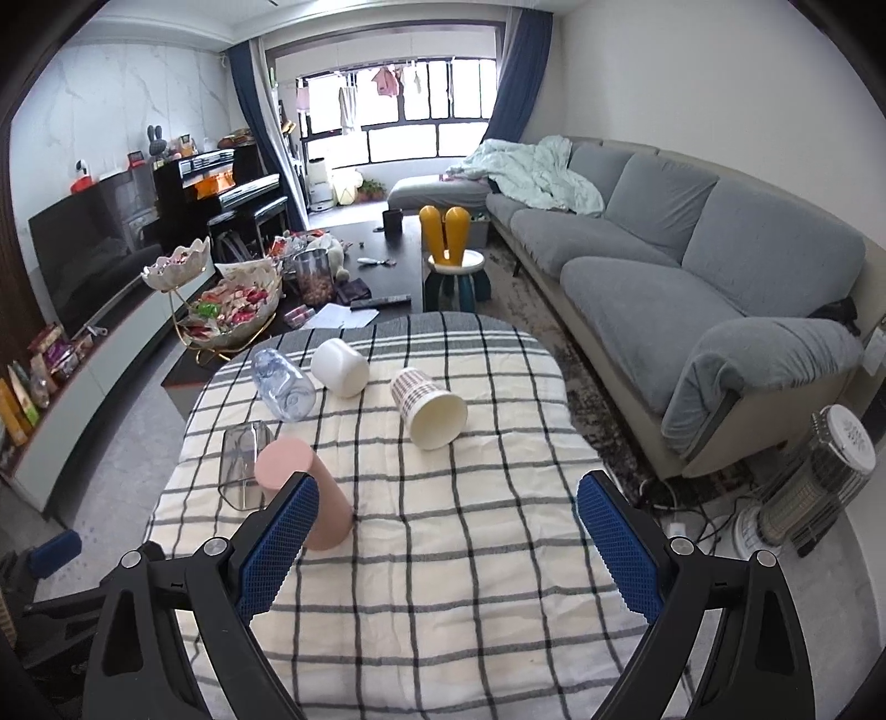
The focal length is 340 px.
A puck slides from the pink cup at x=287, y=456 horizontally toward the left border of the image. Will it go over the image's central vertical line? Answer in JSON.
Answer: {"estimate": "no"}
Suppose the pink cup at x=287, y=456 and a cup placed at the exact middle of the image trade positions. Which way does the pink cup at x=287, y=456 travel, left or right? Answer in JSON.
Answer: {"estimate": "right"}
